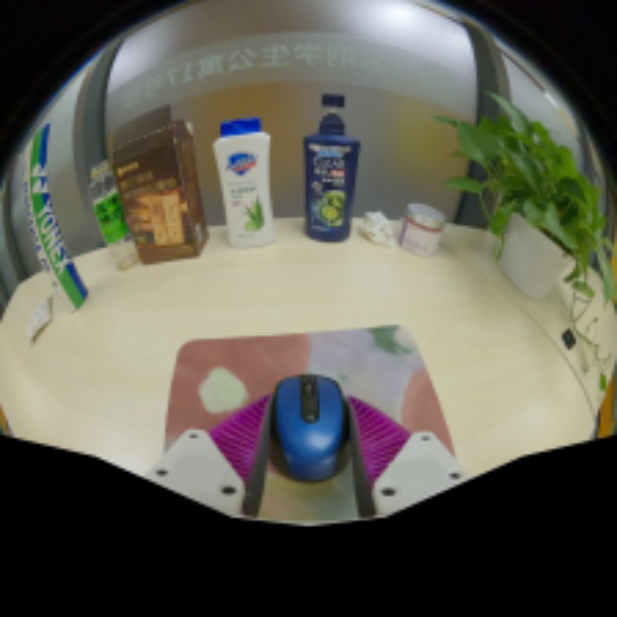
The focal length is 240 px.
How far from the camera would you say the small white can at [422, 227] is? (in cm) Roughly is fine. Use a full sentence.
The small white can at [422, 227] sits 33 cm from the camera.
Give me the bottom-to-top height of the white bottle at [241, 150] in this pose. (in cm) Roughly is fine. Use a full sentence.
As it sits, the white bottle at [241, 150] is 20 cm tall.
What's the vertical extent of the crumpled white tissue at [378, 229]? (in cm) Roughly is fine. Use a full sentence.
The crumpled white tissue at [378, 229] stands 4 cm high.
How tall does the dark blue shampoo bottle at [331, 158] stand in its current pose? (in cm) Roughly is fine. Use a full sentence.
As it sits, the dark blue shampoo bottle at [331, 158] is 21 cm tall.
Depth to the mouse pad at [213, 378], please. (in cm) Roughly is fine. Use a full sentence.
In this image, the depth of the mouse pad at [213, 378] is roughly 21 cm.
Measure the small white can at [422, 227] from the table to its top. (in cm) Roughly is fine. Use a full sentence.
The small white can at [422, 227] stands 7 cm high.
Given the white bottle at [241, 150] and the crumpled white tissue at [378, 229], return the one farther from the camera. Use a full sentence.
Between the white bottle at [241, 150] and the crumpled white tissue at [378, 229], the greater distance from the camera belongs to the crumpled white tissue.
